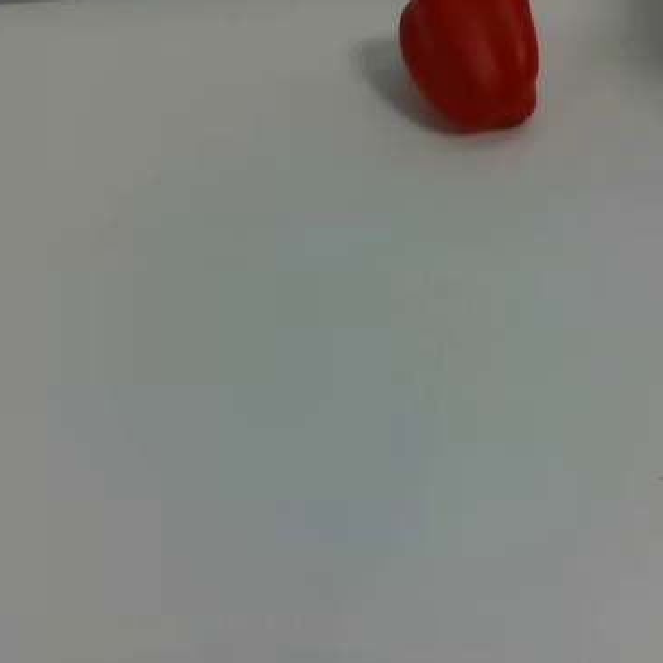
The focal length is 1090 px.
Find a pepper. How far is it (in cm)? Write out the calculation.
Position in the image: (468, 45)
Endpoints: (403, 58), (536, 36)
Size in the image = √((536 − 403)² + (58 − 36)²) = 135 px
Real size ≈ 6.8 cm
Distance = focal length × real size / size in the image = 1090 × 6.8 / 135 = 54.9 cm
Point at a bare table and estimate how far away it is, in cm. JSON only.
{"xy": [264, 375], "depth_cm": 46.0}
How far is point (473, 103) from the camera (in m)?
0.539
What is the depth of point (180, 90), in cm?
60.4
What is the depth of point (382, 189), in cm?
53.8
